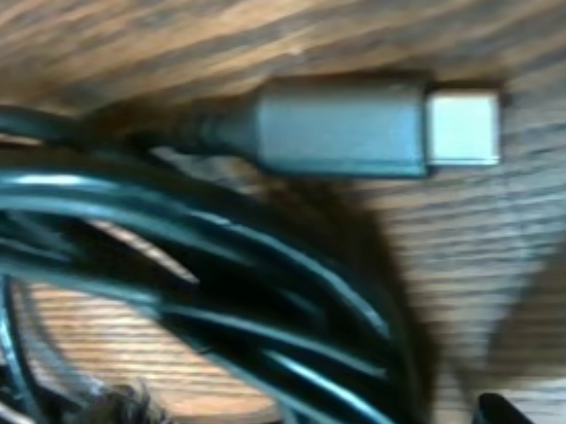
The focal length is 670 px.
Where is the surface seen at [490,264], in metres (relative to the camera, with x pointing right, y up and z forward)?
(0.027, -0.007, 0.085)

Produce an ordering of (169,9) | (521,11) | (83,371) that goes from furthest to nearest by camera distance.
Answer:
(83,371) > (169,9) > (521,11)

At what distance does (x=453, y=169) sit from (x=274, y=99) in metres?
0.023

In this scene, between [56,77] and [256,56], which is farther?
[56,77]

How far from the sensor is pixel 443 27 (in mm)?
68

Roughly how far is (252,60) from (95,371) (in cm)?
10.5

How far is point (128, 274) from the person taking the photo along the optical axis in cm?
9.2

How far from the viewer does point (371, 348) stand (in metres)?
0.090

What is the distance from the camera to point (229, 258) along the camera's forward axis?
0.275ft

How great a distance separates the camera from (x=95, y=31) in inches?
3.64

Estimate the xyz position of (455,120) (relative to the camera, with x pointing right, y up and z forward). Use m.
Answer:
(0.018, 0.010, 0.069)

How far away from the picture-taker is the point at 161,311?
3.56 inches

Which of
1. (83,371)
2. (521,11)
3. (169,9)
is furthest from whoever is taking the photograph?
(83,371)

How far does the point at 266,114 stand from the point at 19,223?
39 mm

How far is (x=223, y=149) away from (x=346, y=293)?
24 mm

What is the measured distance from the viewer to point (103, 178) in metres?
0.080

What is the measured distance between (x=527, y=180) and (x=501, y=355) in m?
0.031

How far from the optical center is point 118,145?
3.75 inches

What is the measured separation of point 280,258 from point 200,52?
0.093 ft

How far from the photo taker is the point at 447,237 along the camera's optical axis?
0.282 feet

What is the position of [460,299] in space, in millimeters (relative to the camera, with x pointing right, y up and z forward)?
(25, -12, 92)

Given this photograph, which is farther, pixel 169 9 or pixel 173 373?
pixel 173 373

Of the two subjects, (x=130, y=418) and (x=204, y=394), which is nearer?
(x=130, y=418)
